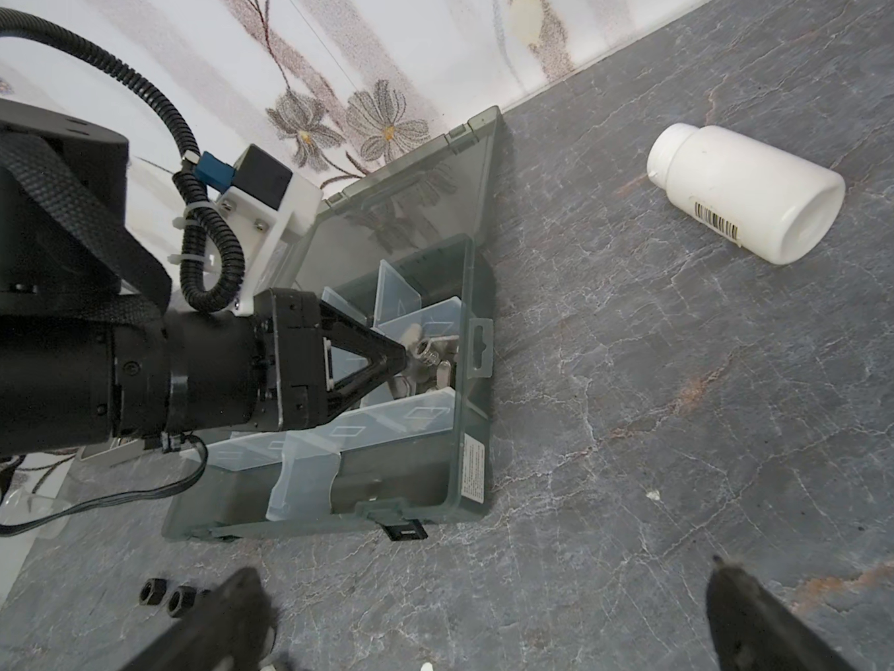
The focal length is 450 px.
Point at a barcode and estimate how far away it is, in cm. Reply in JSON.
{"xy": [709, 217], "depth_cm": 26.7}
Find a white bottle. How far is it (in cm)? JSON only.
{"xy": [762, 196], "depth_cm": 23.6}
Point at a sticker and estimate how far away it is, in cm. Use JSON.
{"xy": [476, 451], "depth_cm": 28.5}
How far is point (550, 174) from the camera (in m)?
0.40
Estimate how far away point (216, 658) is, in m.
0.08
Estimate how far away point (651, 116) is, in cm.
36.7
